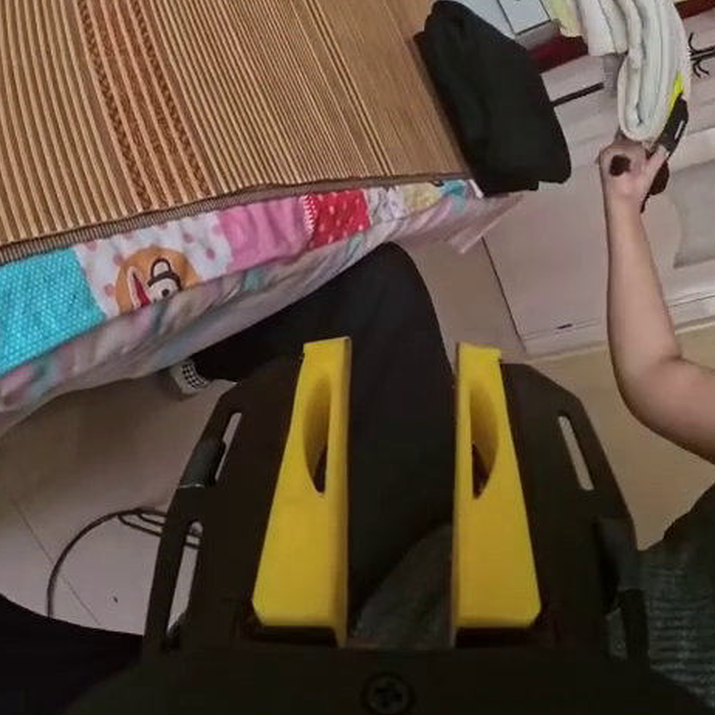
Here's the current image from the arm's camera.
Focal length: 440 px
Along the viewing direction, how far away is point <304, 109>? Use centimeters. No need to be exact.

Looks like 41 centimeters.

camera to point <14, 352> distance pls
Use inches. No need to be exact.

About 8 inches.

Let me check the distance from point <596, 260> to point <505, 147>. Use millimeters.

Roughly 1823 millimeters in a straight line.

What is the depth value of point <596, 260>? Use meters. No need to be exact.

That's 2.15 meters.

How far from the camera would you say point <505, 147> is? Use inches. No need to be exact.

Depth: 27 inches.

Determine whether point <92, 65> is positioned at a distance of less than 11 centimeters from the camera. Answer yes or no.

No

